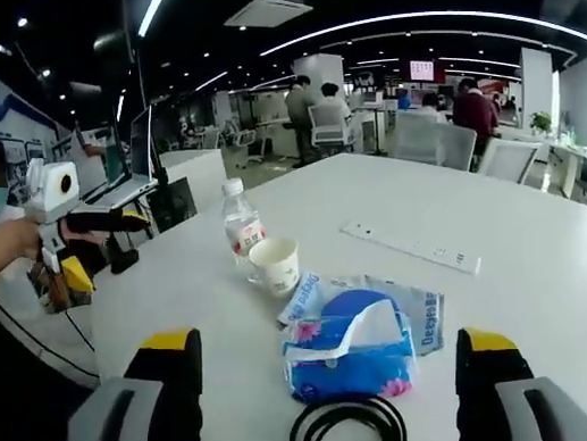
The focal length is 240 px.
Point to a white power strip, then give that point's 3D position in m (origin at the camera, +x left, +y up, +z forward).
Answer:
(411,247), at (-0.228, -0.052, 0.426)

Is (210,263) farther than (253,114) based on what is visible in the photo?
No

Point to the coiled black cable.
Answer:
(349,440)

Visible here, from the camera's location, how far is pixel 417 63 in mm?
2014

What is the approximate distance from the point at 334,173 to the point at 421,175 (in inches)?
12.84

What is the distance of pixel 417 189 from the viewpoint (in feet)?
2.179

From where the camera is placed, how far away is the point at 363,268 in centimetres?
40.0

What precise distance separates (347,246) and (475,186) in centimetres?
53.6

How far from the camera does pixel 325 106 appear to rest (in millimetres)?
2505

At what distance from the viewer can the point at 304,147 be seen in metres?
3.356

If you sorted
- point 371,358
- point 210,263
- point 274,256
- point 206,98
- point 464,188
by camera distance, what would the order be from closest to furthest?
point 371,358, point 274,256, point 210,263, point 464,188, point 206,98

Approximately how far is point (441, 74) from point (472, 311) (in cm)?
289.7

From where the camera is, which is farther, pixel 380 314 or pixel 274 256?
pixel 274 256

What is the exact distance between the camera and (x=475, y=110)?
1.481 m

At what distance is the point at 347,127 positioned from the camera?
2.674m

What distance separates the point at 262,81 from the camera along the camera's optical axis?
194.86 inches

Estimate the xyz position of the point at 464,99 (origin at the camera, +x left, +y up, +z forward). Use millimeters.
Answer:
(-1474, 1101, 1535)

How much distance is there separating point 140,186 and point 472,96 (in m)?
2.377

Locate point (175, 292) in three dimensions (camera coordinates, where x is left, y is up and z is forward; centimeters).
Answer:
(23.5, -13.8, 41.9)
